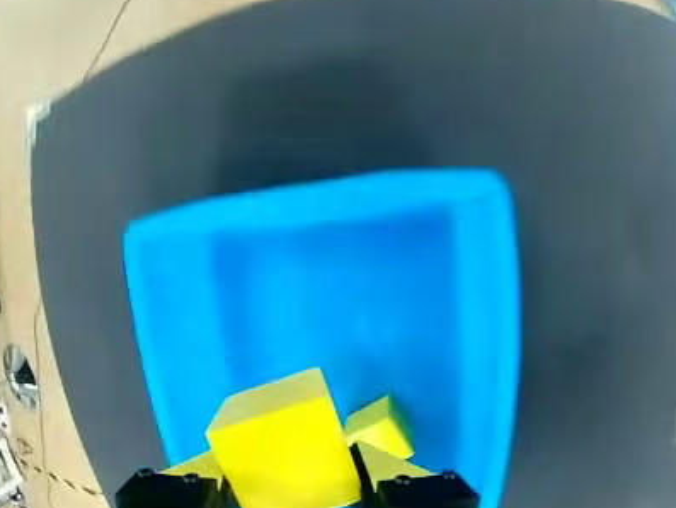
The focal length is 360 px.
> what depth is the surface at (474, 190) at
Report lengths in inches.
5.1
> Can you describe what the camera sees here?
A gripper with black parts holds a yellow block above a bright blue, open container, and another yellow block can be seen beyond it. The container sits on a dark grey surface. Light tan flooring or tabletop shows around the edge, with a few small items at the left.
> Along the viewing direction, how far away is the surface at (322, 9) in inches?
7.9
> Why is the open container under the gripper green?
It isn't green; it's bright blue.
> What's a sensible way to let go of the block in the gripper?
Lower it into the container before opening the jaws.
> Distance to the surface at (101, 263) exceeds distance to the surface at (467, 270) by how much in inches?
2.0
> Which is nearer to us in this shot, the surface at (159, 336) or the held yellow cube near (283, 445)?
held yellow cube near (283, 445)
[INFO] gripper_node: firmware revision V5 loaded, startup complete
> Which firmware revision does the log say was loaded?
V5
